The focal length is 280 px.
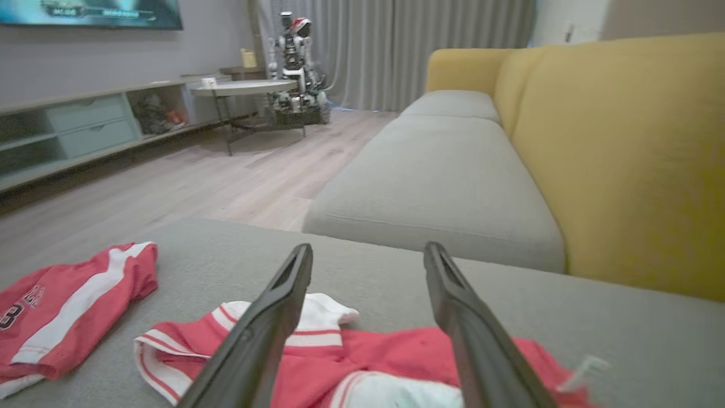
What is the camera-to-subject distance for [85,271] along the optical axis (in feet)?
1.12

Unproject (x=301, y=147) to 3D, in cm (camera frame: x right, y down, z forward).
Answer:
(-49.0, -63.7, 222.7)

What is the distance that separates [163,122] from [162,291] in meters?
2.40

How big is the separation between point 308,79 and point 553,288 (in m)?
2.94

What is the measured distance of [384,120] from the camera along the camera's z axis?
302.1 cm

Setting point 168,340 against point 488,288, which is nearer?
point 168,340

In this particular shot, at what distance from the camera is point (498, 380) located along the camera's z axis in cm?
5.8

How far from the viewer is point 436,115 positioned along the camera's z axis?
1394mm

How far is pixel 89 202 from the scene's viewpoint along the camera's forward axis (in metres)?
1.46

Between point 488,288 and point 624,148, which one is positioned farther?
point 624,148

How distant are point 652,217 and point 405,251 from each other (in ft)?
1.20

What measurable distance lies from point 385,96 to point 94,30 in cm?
273.6

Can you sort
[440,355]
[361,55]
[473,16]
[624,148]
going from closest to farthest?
[440,355], [624,148], [473,16], [361,55]

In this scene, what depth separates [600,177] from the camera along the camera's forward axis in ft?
1.59

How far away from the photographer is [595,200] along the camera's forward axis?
1.607 feet

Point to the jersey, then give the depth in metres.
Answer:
(351,363), 0.229 metres

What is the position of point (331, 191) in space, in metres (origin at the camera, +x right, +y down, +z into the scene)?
(-0.076, -0.088, 0.678)

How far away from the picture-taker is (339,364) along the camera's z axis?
226mm
